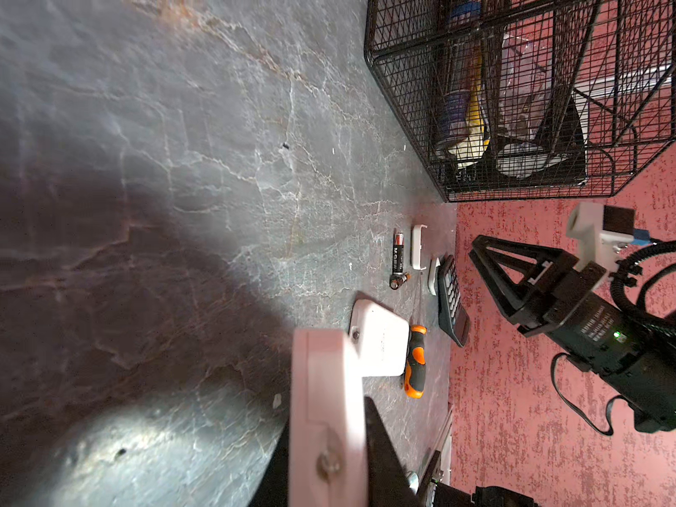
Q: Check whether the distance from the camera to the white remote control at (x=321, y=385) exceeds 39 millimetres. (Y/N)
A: Y
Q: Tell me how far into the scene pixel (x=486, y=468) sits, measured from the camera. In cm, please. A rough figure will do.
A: About 70 centimetres.
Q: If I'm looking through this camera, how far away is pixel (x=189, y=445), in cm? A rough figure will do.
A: Maybe 11 centimetres.
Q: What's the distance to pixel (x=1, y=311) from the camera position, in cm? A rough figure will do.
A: Roughly 6 centimetres from the viewpoint.
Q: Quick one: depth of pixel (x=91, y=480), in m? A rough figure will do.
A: Its depth is about 0.08 metres.
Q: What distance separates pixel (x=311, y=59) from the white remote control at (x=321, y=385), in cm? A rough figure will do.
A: About 17 centimetres, straight-line.
